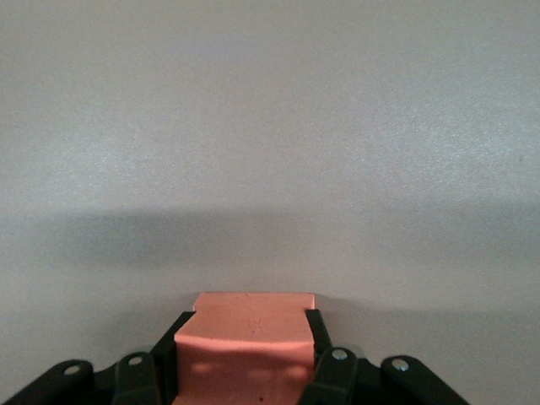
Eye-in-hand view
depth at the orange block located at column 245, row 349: 115 mm
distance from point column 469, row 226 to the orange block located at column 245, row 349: 127 mm
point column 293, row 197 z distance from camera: 171 mm
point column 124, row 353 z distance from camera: 181 mm
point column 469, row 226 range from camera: 165 mm
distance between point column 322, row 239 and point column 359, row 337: 55 mm
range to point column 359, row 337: 171 mm
